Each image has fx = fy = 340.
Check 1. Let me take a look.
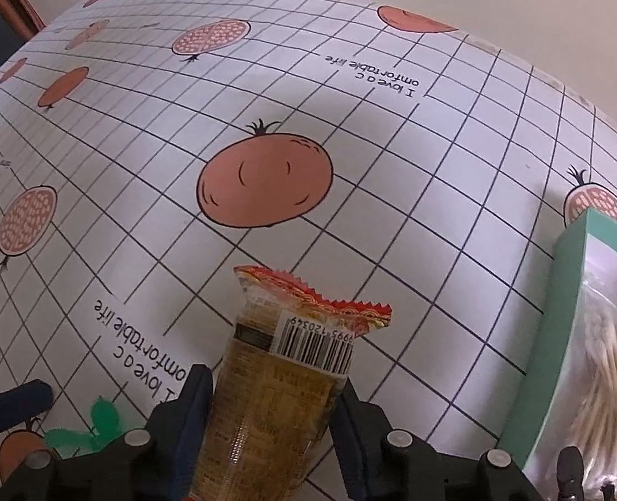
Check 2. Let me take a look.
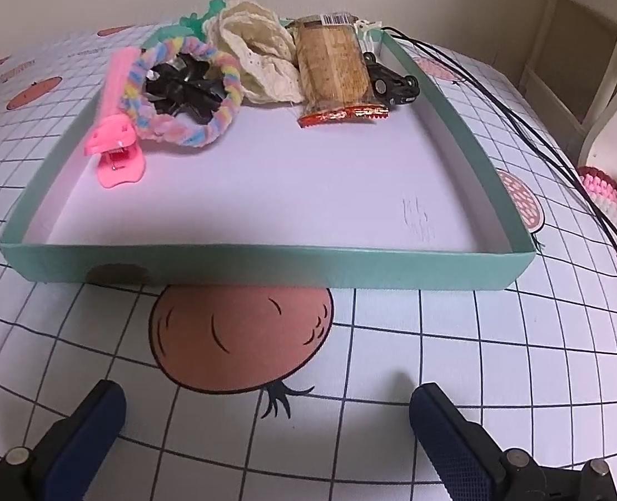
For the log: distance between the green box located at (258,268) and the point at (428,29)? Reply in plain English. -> Measured point to point, the green box located at (258,268) and the point at (428,29) are 528 millimetres apart.
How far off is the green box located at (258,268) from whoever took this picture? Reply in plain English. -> The green box located at (258,268) lies at roughly 123 millimetres from the camera.
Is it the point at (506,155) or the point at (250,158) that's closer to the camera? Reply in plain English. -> Of the point at (506,155) and the point at (250,158), the shallower in depth is the point at (250,158).
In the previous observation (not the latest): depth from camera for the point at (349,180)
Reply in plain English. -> The point at (349,180) appears at a camera distance of 167 millimetres.
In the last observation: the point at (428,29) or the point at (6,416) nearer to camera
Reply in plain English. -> Between the point at (428,29) and the point at (6,416), the one closer to the camera is the point at (6,416).
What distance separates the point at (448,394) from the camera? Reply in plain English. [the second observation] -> The distance between the lens and the point at (448,394) is 115 millimetres.
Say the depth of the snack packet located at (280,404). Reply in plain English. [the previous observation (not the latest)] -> The image puts the snack packet located at (280,404) at a depth of 92 millimetres.
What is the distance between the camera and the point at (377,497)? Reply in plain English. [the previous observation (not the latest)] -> The point at (377,497) lies at roughly 62 millimetres from the camera.
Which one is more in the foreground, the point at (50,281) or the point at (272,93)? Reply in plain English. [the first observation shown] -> Measured from the camera, the closer of the point at (50,281) and the point at (272,93) is the point at (50,281).
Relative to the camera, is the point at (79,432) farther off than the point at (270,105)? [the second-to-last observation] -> no
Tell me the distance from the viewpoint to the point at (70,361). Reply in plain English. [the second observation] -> The distance between the lens and the point at (70,361) is 104 millimetres.
